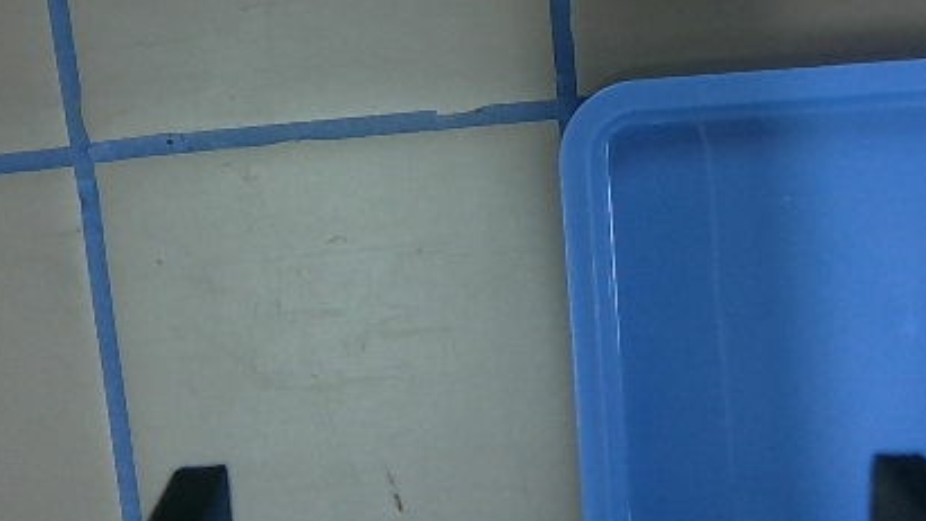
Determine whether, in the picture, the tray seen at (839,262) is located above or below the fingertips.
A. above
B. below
A
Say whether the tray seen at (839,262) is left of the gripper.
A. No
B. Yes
A
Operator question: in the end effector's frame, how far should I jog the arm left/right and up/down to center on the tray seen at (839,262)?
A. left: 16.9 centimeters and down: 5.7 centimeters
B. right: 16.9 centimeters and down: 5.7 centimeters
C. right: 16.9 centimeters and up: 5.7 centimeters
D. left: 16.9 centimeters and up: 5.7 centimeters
B
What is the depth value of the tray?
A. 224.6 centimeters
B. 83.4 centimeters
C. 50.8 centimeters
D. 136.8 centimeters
C
